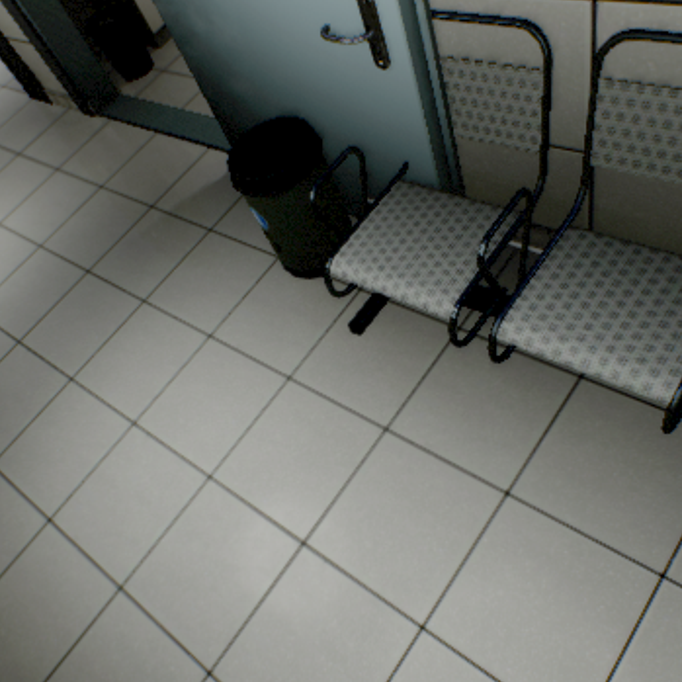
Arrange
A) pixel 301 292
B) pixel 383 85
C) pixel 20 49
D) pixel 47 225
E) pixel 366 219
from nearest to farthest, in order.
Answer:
pixel 383 85
pixel 366 219
pixel 301 292
pixel 47 225
pixel 20 49

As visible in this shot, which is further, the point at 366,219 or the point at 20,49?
the point at 20,49

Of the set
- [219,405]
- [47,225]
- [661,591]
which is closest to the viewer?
[661,591]

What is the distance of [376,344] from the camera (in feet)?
8.23

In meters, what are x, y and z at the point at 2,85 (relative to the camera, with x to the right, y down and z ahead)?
(-2.62, -1.96, 5.20)

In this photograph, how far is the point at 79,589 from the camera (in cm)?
227

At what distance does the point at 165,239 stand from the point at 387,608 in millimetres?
2271

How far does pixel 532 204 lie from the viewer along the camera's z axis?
1.86 m

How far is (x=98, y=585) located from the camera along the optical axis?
2.26 meters

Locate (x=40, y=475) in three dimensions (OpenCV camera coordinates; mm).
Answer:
(-1273, 584, 2662)

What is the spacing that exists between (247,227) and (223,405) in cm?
104

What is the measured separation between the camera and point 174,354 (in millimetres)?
2839

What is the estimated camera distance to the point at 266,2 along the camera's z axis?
7.35 ft

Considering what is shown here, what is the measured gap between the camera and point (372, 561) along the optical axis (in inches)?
78.0

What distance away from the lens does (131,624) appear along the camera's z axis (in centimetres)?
212

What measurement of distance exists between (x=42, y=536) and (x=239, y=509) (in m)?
0.86

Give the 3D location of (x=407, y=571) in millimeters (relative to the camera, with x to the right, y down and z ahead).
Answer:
(214, 741, 1927)

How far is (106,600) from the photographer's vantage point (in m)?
2.20

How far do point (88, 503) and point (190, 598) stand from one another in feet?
2.19

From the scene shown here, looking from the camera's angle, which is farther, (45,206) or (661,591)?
(45,206)

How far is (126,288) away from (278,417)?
127 cm

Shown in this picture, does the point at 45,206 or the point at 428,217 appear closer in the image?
the point at 428,217

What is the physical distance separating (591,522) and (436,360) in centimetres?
82
